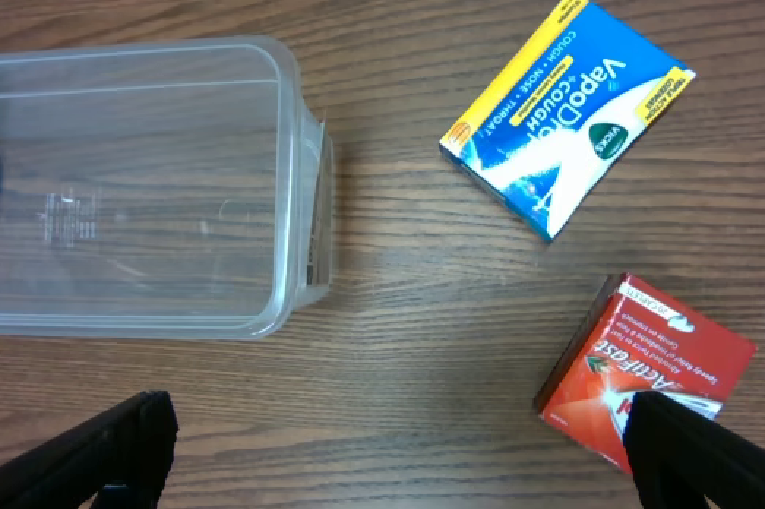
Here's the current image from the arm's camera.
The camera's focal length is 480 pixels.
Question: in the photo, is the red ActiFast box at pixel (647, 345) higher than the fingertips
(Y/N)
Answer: Y.

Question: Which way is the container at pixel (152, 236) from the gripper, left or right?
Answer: My answer: left.

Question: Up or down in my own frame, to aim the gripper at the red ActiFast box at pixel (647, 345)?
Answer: Move the gripper down.

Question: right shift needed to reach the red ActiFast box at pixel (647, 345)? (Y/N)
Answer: Y

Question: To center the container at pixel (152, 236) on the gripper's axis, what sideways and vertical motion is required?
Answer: Move 16.4 cm left and 5.6 cm down.

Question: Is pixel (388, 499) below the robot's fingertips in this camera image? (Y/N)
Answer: Y.

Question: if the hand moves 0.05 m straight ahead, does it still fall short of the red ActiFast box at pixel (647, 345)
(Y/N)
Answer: Y

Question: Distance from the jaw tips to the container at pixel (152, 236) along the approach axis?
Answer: Roughly 21.8 cm ahead of the tips.

